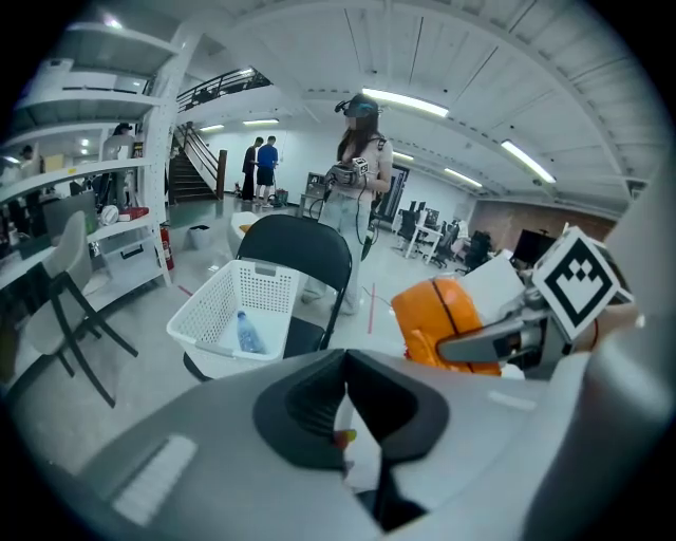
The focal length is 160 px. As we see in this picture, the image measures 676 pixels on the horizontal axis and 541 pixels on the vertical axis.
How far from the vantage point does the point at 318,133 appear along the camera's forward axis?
11.011 ft

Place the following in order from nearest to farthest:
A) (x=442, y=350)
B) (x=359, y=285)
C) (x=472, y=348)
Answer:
(x=472, y=348)
(x=442, y=350)
(x=359, y=285)

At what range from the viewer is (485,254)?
324.9cm

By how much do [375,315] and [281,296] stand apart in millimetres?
1045

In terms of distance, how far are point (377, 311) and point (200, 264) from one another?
1904 mm

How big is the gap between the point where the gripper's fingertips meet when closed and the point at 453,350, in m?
0.11

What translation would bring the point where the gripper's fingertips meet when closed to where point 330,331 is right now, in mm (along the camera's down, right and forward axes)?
(147, -51, 397)

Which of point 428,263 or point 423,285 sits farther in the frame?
point 428,263

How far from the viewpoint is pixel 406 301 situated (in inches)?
7.36

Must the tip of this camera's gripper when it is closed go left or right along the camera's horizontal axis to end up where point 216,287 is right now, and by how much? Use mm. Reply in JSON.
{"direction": "left", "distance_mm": 391}

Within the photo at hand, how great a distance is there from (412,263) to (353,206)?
8.361 feet

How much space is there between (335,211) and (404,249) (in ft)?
10.79

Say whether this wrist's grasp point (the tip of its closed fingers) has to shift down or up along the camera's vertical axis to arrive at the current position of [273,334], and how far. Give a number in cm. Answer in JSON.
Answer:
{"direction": "down", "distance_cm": 17.7}

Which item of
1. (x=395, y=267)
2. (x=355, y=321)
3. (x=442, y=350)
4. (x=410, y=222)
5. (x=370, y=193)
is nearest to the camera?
(x=442, y=350)

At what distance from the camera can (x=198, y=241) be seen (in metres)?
1.51

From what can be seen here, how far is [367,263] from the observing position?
8.162 feet

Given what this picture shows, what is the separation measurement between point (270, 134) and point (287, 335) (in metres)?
5.42

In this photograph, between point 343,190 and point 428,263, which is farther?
point 428,263

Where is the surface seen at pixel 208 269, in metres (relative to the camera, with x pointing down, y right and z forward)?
(-0.008, -1.358, 1.329)

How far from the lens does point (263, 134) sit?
351.2 centimetres

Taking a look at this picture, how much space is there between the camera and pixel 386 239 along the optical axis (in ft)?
14.44

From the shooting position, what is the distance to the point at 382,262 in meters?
2.72

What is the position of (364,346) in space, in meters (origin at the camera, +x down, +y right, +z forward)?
(0.280, 0.081, 0.557)

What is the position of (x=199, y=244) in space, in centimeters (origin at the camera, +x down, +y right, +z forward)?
(-32.0, -175.5, 153.9)

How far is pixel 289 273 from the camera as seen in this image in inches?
21.45

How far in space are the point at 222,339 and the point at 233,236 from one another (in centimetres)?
107.7

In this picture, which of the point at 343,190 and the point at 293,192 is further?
the point at 293,192
